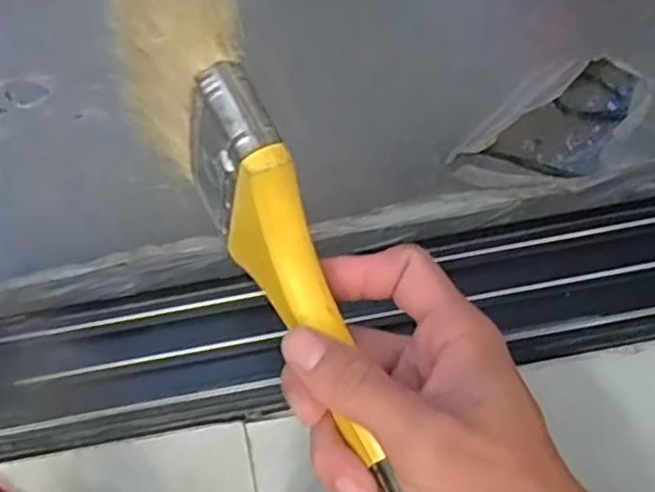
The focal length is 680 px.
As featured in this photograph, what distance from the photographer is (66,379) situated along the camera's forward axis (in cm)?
48.7

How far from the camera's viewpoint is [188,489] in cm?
45.7

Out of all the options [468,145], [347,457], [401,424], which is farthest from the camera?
[468,145]

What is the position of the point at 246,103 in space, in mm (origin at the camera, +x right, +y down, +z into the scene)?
(-27, -47, 226)

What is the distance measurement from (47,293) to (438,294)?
52.4cm

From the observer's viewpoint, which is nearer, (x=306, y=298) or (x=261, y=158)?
(x=261, y=158)

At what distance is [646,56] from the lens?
486 mm

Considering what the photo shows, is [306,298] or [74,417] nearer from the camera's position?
[306,298]

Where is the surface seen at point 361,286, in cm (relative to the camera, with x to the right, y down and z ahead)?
(1.3, 1.6, 26.9)

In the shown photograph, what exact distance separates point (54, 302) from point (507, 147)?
51.4 cm

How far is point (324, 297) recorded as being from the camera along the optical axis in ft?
0.821

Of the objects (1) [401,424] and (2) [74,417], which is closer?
(1) [401,424]

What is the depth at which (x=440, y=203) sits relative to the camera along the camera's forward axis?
65.3 cm

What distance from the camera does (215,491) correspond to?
18.01 inches

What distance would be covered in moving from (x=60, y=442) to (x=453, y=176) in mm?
392

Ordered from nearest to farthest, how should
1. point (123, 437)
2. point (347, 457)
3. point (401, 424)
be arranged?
point (401, 424)
point (347, 457)
point (123, 437)

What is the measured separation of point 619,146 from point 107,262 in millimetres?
476

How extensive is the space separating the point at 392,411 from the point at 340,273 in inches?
2.75

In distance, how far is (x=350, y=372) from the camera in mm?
227

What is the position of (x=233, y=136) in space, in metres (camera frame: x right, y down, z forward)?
(-0.031, -0.036, 0.225)

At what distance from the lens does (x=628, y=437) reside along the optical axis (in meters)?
0.473

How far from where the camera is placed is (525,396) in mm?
234

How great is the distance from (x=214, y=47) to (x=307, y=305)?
3.80 inches
